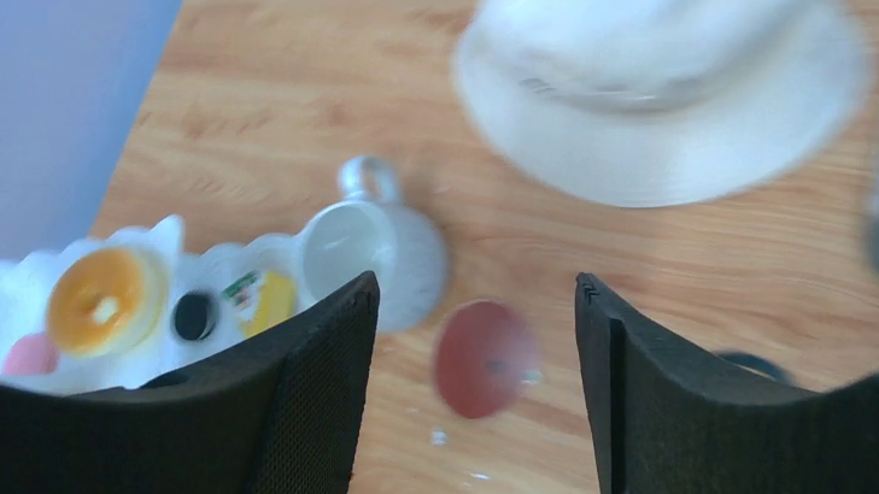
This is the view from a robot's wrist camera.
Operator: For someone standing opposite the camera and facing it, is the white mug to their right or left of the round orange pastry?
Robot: Left
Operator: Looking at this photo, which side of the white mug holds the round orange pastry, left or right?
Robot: Left
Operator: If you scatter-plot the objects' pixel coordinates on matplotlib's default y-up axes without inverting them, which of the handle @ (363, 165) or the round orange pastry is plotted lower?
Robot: The handle
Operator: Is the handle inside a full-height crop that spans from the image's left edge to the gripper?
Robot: Yes
